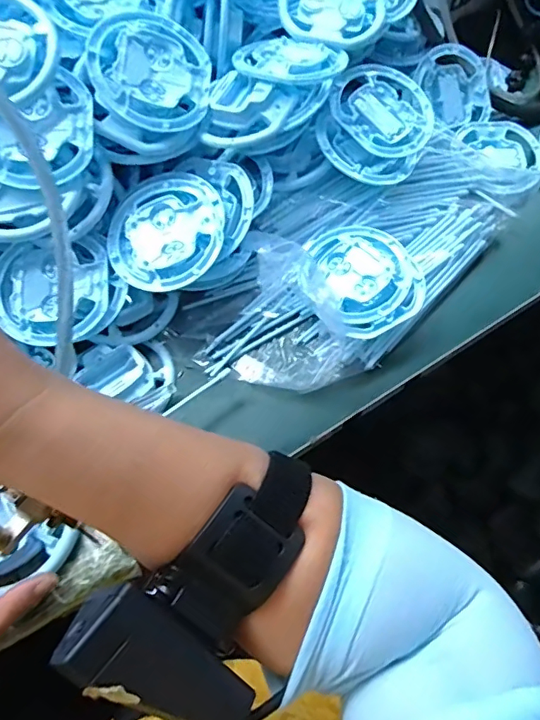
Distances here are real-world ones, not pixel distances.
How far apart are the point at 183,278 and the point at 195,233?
42 millimetres

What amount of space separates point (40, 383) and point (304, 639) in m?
0.14

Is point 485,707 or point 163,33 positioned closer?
point 485,707

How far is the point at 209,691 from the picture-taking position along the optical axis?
7.75 inches

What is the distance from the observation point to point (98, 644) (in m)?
0.18

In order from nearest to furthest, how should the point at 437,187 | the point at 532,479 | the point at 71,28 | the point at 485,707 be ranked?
the point at 485,707, the point at 71,28, the point at 437,187, the point at 532,479

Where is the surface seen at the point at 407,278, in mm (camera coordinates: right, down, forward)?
(130, -77, 464)

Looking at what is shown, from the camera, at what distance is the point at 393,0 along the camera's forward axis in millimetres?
512

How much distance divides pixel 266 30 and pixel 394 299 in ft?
1.03

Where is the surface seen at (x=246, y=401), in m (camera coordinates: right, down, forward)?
(-0.019, 0.038, 0.472)

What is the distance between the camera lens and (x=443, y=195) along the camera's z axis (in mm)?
528

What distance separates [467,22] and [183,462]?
77.7cm

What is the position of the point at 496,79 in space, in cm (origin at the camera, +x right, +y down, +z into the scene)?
(29.2, -36.0, 61.9)

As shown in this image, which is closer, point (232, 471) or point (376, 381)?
point (232, 471)

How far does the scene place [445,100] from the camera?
570mm

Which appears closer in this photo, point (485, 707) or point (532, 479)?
point (485, 707)

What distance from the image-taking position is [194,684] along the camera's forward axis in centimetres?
19.5

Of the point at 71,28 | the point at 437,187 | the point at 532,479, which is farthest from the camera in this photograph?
the point at 532,479

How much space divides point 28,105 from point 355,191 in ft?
0.98

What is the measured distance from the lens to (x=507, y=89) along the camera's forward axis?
620mm

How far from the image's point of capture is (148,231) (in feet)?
1.51

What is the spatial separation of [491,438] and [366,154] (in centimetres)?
51.0

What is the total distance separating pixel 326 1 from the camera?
49.9 centimetres
